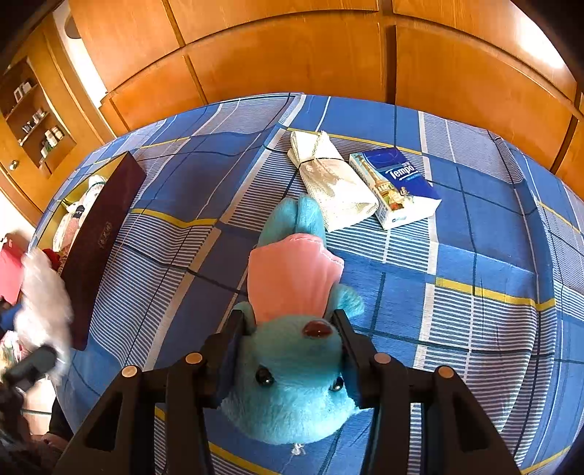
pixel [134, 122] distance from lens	49.6 cm
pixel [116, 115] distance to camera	47.5 cm
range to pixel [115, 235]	21.9 cm
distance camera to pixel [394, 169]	16.0 cm
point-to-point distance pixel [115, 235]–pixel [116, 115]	62.2 cm
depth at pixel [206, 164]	24.9 cm
